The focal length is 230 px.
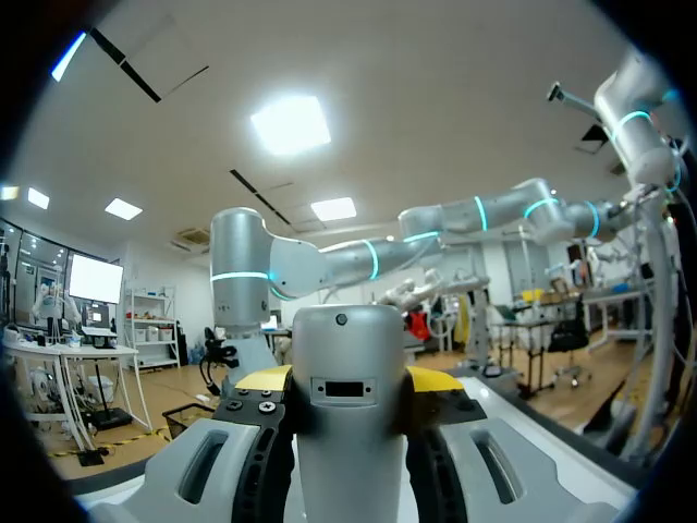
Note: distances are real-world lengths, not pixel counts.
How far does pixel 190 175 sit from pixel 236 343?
2751 mm

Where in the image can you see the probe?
[350, 380]

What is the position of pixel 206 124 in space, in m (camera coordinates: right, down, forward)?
(-1.326, -1.304, 1.452)

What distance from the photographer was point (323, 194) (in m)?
3.06

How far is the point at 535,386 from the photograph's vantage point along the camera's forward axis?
1538mm

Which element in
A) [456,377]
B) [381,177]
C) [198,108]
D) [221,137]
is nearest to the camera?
[456,377]

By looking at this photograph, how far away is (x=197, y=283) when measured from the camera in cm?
462.7

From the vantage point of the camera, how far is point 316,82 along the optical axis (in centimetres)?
132.3

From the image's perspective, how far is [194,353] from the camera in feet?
13.28

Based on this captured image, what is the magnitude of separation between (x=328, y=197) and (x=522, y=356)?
3.66m

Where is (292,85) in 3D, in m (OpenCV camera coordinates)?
(-0.476, -1.425, 1.318)

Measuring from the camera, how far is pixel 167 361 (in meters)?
3.12

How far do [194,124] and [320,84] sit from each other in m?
1.18

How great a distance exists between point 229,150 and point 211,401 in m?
2.83

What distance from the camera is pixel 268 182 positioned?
8.411ft

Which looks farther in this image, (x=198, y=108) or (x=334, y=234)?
(x=334, y=234)

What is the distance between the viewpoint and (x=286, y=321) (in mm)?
5426

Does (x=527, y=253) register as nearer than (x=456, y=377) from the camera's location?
No
